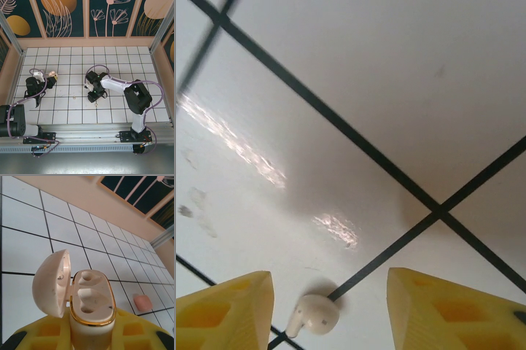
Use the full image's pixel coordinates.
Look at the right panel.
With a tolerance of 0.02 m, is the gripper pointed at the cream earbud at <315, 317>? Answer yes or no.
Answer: No
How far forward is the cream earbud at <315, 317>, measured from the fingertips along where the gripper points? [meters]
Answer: 0.016 m
